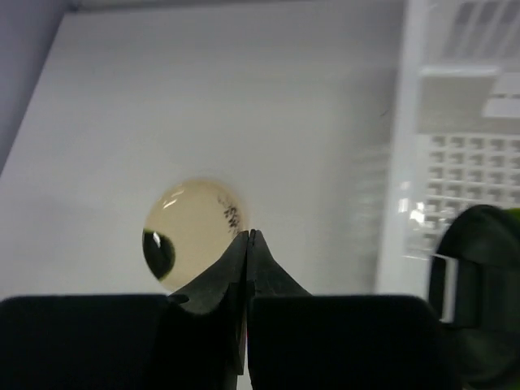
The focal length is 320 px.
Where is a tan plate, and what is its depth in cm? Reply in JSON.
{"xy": [192, 223], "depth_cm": 43.5}
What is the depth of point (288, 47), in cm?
47.4
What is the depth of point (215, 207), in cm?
43.2
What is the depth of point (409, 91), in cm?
25.9
